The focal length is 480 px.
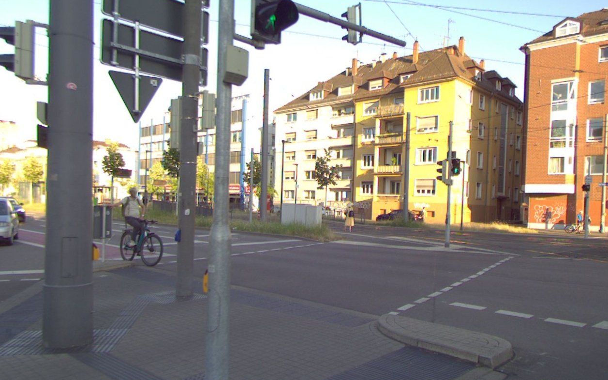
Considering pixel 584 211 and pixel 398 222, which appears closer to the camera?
pixel 398 222

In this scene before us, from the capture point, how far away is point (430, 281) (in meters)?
9.51

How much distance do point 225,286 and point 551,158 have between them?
43.2 meters

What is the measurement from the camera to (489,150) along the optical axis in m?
53.8

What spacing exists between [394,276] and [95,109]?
6.87m

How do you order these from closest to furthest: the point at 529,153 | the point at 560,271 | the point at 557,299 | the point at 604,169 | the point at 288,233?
the point at 557,299 < the point at 560,271 < the point at 288,233 < the point at 604,169 < the point at 529,153

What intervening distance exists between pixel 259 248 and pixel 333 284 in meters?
6.99

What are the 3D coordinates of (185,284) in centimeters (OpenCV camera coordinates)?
(-191, 147, 771)

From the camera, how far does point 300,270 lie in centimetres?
1063

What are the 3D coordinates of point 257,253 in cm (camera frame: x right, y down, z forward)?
(-138, 179, 1406)

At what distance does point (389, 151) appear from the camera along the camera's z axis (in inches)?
2314

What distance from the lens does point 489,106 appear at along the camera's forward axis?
55.8m

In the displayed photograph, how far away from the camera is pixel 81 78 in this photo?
5.03 m

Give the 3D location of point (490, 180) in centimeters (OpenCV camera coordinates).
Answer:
(2176, -106, 5622)

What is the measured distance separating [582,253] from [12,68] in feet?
54.3

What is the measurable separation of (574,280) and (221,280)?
290 inches

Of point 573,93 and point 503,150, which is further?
point 503,150

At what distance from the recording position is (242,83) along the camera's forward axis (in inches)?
131

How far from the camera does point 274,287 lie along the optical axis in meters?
8.37

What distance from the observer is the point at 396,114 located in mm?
55415

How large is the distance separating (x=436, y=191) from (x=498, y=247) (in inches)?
1401

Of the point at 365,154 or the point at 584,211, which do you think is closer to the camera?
the point at 584,211

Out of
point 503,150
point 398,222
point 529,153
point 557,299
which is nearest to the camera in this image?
point 557,299
